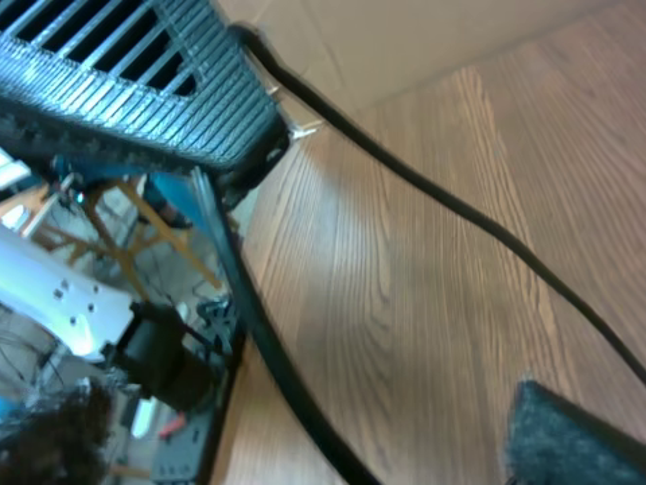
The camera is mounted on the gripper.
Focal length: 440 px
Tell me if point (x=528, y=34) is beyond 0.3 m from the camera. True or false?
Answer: True
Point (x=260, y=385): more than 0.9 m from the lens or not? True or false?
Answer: False
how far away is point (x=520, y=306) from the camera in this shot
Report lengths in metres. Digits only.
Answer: 0.422
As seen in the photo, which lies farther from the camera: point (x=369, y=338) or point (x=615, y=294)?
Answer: point (x=369, y=338)
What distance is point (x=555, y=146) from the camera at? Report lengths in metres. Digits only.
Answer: 0.542
